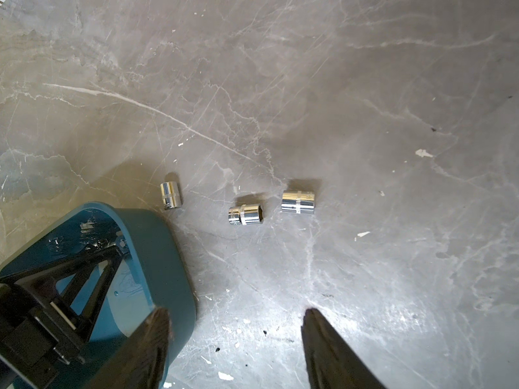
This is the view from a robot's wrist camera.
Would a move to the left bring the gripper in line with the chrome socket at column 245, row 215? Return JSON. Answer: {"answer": false}
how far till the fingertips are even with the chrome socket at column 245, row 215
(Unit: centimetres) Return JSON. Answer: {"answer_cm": 10.3}
